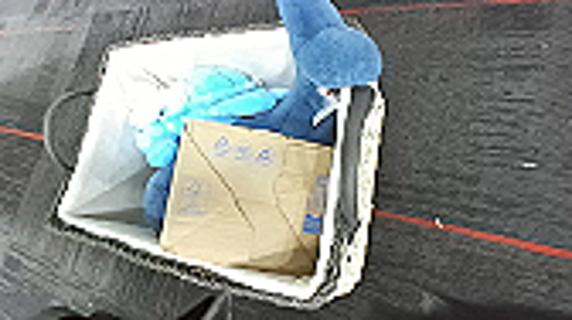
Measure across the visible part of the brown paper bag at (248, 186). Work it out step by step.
Real size ≈ 13.6 cm
Endpoints: (235, 267), (258, 129)
Size in the image = √((258 - 235)² + (267 - 129)²) = 140 px
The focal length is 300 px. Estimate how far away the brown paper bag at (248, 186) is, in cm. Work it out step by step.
Distance from the camera = focal length · real size / size in the image = 300 · 13.6 / 140 = 29.1 cm
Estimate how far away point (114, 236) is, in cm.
35.3
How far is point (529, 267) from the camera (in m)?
0.330
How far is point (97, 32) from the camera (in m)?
0.777
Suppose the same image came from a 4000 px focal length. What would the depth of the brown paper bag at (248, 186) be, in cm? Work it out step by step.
Distance from the camera = focal length · real size / size in the image = 4000 · 13.6 / 140 = 388.6 cm
